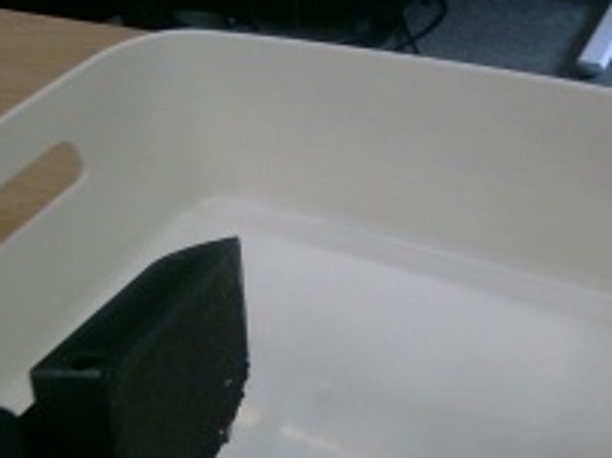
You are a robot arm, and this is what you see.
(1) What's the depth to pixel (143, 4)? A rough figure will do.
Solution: 1526 millimetres
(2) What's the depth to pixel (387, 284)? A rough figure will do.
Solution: 299 millimetres
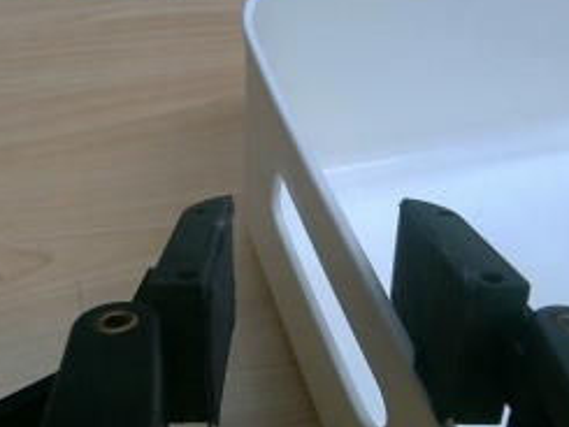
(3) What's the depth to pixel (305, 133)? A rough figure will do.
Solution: 220 millimetres
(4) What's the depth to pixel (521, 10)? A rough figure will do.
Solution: 212 millimetres
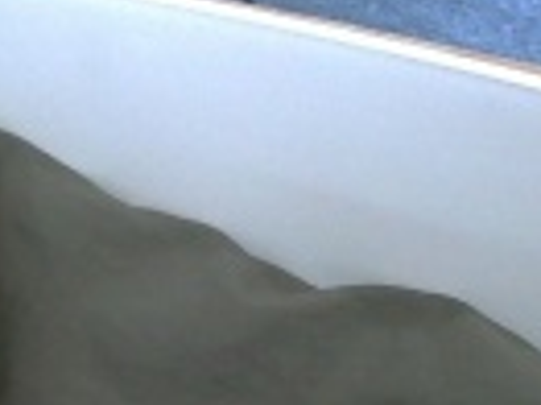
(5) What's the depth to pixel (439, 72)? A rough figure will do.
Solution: 198 millimetres
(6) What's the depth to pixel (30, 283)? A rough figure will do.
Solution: 240 millimetres
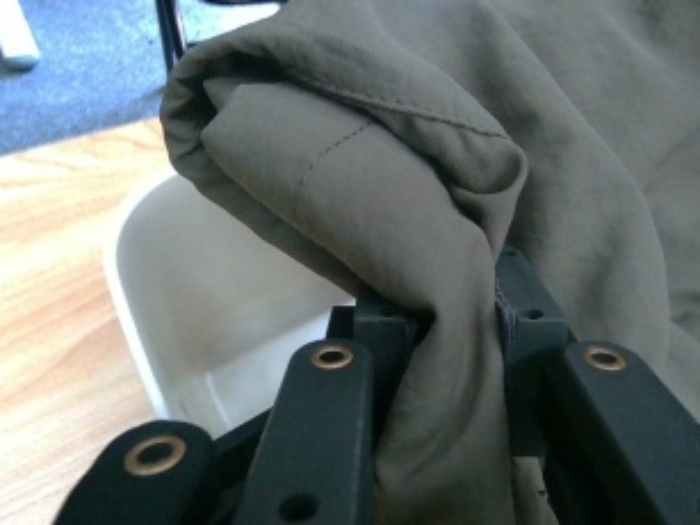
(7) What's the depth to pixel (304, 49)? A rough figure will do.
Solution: 88 millimetres
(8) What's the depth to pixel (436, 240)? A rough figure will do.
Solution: 81 millimetres
